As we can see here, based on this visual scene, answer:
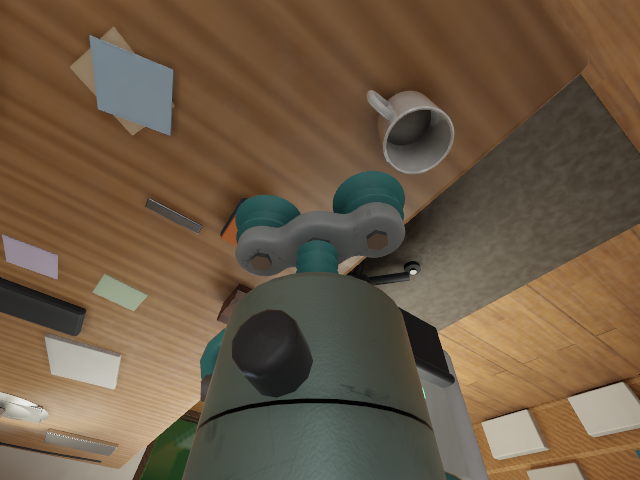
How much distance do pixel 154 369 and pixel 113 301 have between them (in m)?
0.388

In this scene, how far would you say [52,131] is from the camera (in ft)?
1.543

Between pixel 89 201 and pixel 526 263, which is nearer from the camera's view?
pixel 89 201

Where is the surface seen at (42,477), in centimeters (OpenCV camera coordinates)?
(-229.9, 196.8, 233.5)

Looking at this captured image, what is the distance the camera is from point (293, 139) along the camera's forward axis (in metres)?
0.456

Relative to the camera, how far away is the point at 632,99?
1036mm

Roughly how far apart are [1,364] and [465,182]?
1992 mm

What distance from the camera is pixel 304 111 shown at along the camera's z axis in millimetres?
428

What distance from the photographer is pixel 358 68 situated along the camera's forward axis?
38.9 centimetres

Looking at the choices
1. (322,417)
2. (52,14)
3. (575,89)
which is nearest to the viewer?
(322,417)

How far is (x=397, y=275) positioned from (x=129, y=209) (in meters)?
1.302

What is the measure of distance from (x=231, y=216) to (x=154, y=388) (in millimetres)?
984

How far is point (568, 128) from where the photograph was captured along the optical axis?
3.619 feet

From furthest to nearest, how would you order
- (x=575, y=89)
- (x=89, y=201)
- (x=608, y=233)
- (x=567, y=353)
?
(x=567, y=353) > (x=608, y=233) > (x=575, y=89) > (x=89, y=201)

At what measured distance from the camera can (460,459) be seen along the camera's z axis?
957 mm

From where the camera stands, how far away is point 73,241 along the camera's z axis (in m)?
0.628

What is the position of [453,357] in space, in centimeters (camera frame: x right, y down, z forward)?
(105.1, 92.5, 221.8)

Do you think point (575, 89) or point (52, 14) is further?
point (575, 89)

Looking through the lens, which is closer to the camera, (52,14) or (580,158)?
(52,14)

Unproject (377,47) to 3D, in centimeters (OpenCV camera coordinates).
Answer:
(7.6, -25.4, 37.2)

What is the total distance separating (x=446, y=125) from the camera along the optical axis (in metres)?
0.352

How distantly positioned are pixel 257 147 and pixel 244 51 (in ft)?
0.436

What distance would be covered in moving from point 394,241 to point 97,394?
5.176ft
